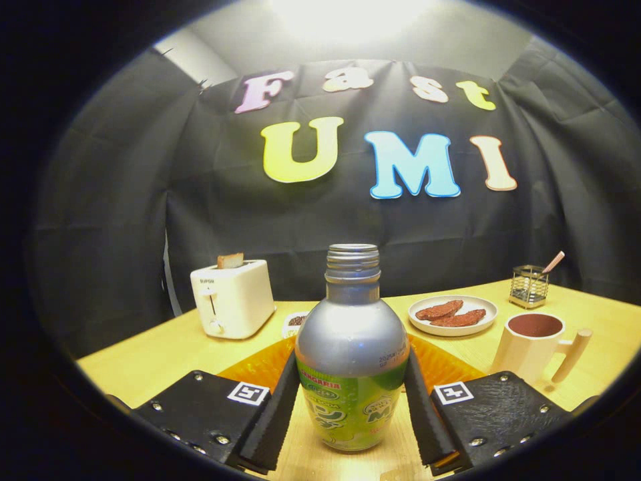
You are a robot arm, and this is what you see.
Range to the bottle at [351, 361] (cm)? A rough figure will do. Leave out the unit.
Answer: 8
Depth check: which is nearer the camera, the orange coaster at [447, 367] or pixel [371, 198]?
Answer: orange coaster at [447, 367]
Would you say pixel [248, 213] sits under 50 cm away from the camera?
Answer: No.
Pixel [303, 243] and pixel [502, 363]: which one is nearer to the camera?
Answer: pixel [502, 363]
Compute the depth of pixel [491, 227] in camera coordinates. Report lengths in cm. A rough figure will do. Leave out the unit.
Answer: 60
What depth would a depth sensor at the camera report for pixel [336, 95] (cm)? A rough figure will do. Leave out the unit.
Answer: 70
